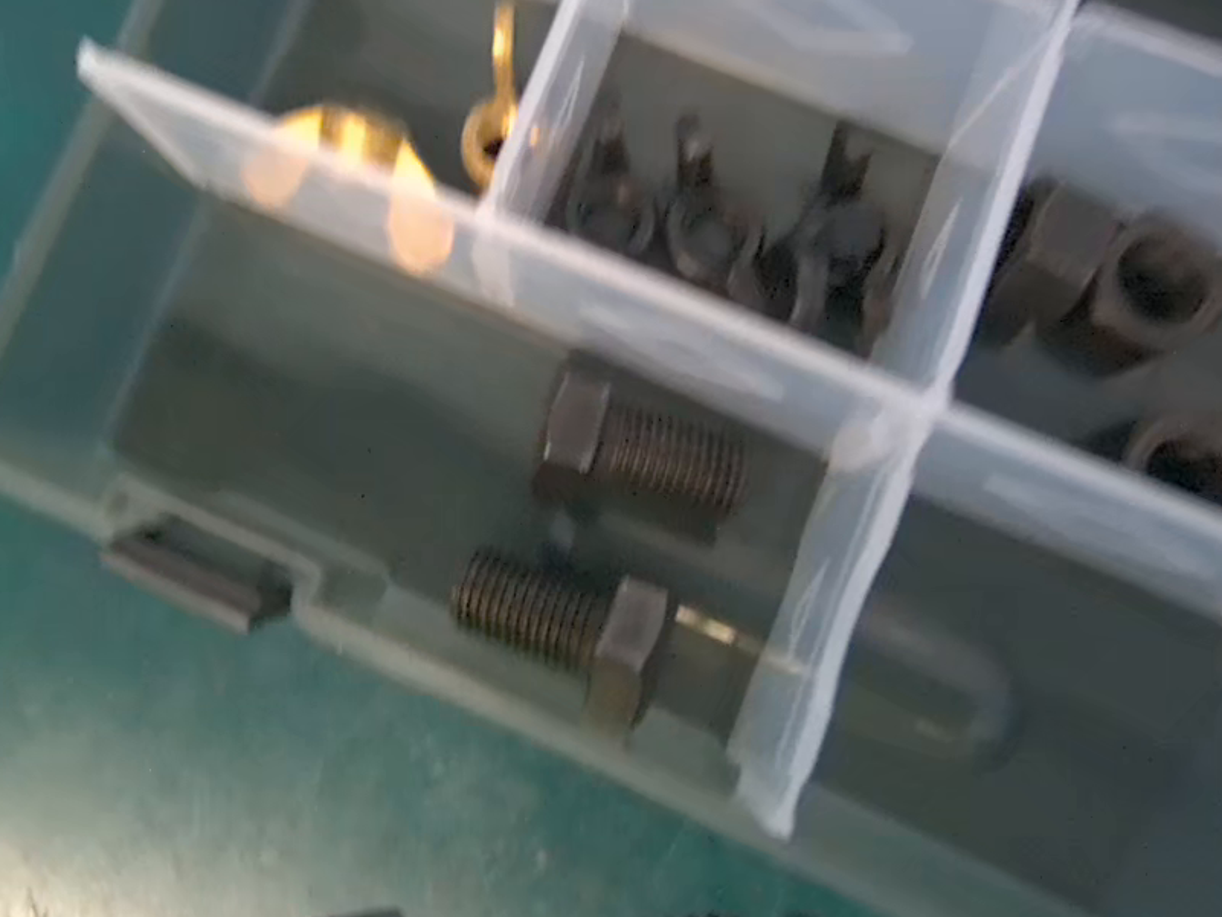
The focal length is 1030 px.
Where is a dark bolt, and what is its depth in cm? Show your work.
Location: (589, 624)
Edge pixels: (451, 598), (656, 666)
Size in pixels = √((656 - 451)² + (666 - 598)²) = 216 px
Physical size ≈ 4.1 cm
Distance from the camera = focal length · physical size / size in pixels = 1030 · 4.1 / 216 = 19.6 cm
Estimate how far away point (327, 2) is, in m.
0.228
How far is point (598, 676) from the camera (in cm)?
18.9
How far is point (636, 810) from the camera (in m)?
0.202
